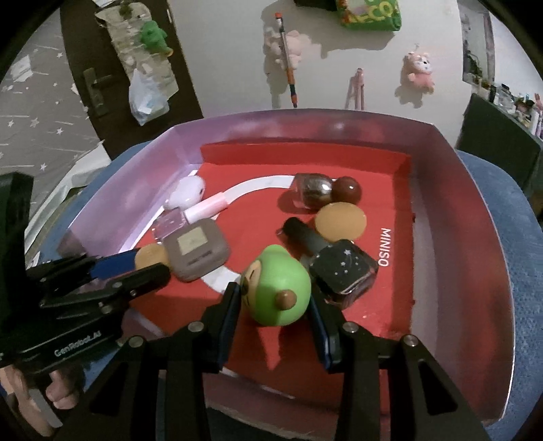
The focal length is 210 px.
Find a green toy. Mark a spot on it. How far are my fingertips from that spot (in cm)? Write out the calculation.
Where the fingertips would meet: pixel (273, 292), depth: about 12.9 cm
Green toy: pixel (276, 284), depth: about 8.7 cm
Ahead = object depth - fingertip depth = 8.7 - 12.9 = -4.2 cm
Right of the fingertips: about 0.1 cm
Down from the fingertips: about -1.6 cm
Straight-line distance = sqrt(ahead^2 + right^2 + down^2) = sqrt((-4.2)^2 + 0.1^2 + (-1.6)^2) = 4.5 cm
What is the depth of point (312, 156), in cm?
19.2
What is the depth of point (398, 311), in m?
0.10
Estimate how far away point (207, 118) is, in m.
0.20
